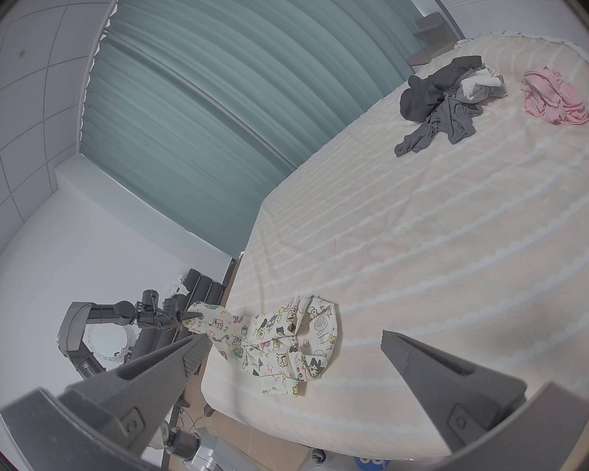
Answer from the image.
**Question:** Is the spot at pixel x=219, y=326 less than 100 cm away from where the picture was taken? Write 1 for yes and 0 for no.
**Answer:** 1

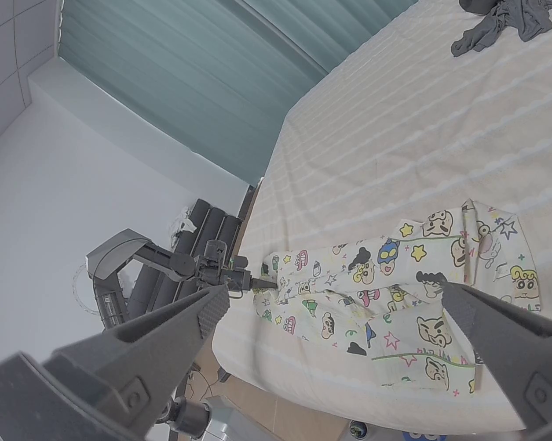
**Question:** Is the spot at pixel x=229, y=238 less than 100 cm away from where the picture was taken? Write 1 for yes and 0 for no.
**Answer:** 0

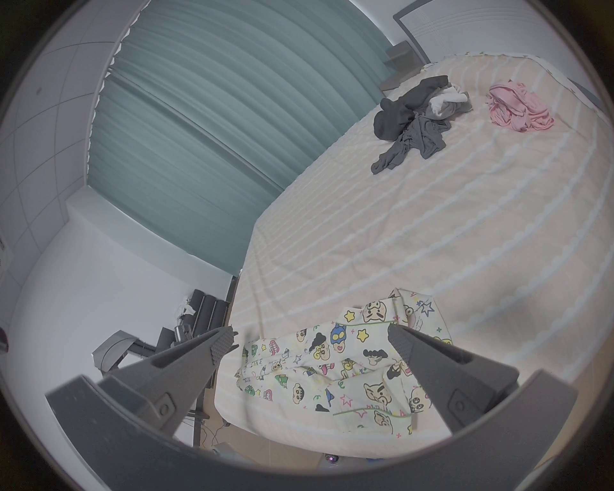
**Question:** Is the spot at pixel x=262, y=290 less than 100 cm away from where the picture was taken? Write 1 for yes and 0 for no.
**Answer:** 1

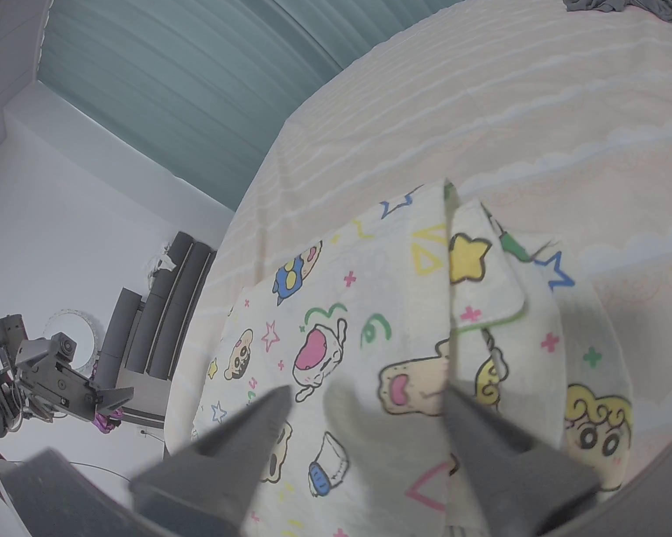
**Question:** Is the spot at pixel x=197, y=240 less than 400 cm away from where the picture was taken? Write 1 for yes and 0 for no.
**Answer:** 1

